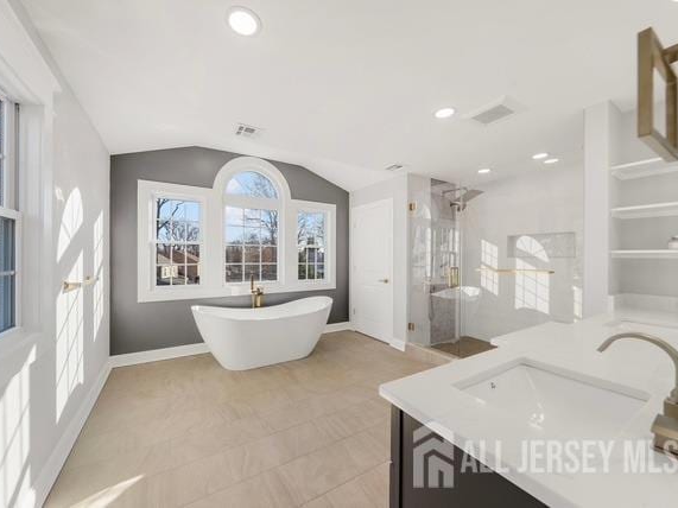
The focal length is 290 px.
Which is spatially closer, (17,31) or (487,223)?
(17,31)

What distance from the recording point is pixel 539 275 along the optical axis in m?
3.72

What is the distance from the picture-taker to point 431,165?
11.3 ft

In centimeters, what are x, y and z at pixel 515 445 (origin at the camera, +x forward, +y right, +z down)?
(64, 38, 41)

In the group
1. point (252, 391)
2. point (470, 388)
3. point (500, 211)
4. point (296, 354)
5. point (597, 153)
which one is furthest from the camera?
point (500, 211)

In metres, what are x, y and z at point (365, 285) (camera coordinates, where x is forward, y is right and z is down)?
(4.41, 0.38, 0.47)

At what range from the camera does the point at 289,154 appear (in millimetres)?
3811

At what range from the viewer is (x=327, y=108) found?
2.18m

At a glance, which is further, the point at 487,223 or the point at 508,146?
the point at 487,223

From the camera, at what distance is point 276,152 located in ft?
12.2

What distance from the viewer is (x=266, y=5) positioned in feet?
4.34

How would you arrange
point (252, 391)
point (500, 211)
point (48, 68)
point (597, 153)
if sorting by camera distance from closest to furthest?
point (48, 68) < point (597, 153) < point (252, 391) < point (500, 211)

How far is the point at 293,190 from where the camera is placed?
420 centimetres

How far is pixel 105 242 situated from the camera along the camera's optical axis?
277 cm

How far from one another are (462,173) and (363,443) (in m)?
3.23

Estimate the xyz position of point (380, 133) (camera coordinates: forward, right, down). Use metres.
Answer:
(2.62, 0.36, -1.08)

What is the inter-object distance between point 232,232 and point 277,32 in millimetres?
2731

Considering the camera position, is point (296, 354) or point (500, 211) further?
point (500, 211)

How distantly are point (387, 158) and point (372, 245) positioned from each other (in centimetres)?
139

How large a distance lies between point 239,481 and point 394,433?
121 centimetres

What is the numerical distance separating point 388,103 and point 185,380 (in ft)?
9.98

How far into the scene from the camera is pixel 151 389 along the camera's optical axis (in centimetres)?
255

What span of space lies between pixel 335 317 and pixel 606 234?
11.0ft
